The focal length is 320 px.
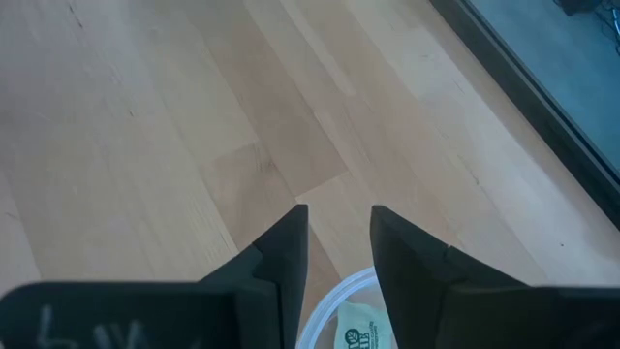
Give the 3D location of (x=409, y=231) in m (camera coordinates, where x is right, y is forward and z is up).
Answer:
(0.026, 0.083, -0.015)

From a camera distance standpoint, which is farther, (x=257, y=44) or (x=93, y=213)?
(x=257, y=44)

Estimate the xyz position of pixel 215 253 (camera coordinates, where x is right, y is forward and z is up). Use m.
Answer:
(-0.055, 0.182, -0.045)

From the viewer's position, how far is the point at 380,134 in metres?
0.245

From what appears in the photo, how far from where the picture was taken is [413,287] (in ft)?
0.238

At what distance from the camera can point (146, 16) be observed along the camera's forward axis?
23.8 centimetres

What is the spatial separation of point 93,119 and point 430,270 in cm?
21.5

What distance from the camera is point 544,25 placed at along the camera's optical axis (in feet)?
5.743

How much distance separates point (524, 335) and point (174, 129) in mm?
210

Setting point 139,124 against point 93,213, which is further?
point 139,124

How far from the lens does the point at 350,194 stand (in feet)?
0.714

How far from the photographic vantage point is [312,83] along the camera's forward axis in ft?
0.819

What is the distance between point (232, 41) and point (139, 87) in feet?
0.261

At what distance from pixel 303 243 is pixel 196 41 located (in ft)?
0.702

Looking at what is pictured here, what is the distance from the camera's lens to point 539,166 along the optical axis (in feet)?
0.890

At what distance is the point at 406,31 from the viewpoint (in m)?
0.303

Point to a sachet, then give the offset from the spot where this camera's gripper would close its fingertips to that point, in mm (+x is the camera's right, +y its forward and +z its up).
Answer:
(365, 333), offset (22, 74, -74)

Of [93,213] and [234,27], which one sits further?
[234,27]
